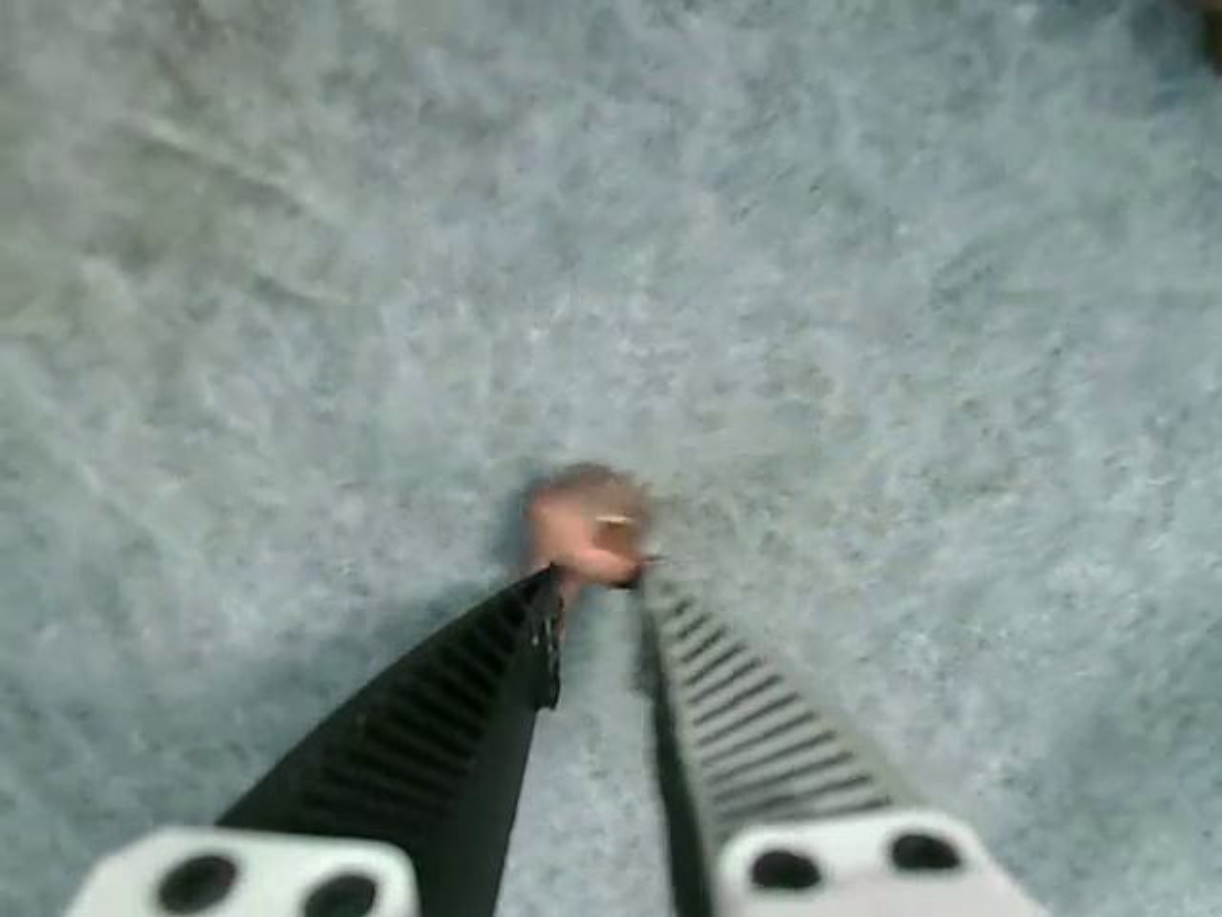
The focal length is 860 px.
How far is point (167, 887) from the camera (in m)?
0.07
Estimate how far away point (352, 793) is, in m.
0.09
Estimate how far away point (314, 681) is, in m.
0.13
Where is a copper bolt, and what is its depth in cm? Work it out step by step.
Location: (587, 526)
Endpoints: (524, 532), (650, 532)
Size in pixels = 650 − 524 = 126 px
True size ≈ 1.9 cm
Depth = focal length × true size ÷ size in pixels = 860 × 1.9 ÷ 126 = 13.0 cm
